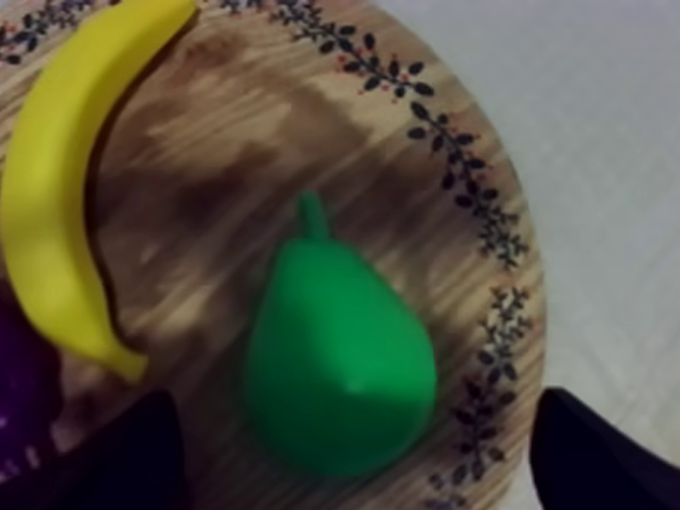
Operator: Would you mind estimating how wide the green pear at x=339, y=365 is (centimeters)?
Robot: 6.1 cm
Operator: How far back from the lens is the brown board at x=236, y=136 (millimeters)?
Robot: 215 mm
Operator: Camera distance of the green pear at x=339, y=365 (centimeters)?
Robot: 16.2 cm
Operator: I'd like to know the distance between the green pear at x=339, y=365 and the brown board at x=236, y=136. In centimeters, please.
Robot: 10.6 cm
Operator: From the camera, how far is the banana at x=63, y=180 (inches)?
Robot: 6.8 in
